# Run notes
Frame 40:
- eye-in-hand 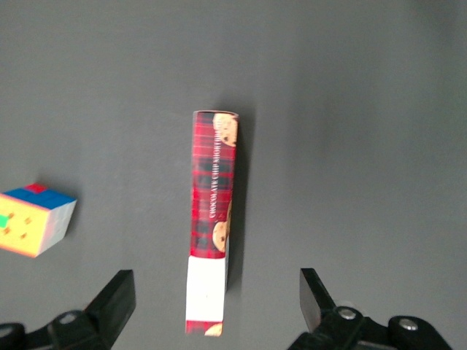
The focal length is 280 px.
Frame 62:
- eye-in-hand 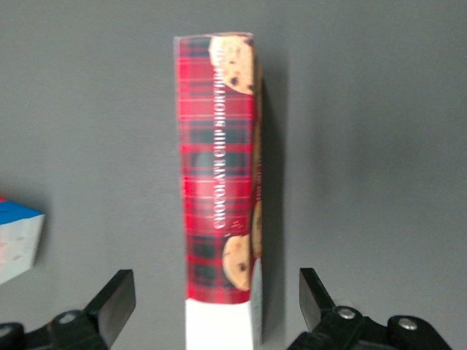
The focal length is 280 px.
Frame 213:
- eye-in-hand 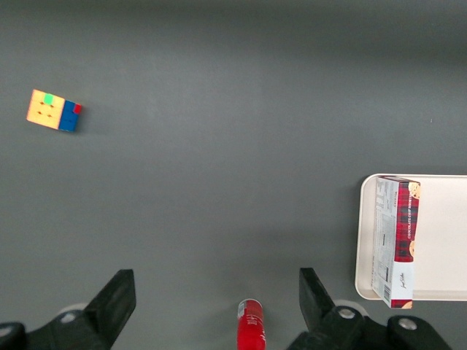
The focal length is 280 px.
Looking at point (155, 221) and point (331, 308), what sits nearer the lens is point (331, 308).
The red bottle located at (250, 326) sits 50.9 centimeters from the camera.
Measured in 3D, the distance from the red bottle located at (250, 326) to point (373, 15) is 64.0 centimeters.
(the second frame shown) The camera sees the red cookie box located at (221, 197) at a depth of 15.5 centimeters.
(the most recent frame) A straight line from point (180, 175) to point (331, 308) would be 49.0 centimeters long.
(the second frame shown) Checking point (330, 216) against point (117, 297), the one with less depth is point (117, 297).
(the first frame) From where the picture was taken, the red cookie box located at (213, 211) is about 28.9 centimeters away.
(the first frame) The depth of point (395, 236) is 39.2 centimeters.
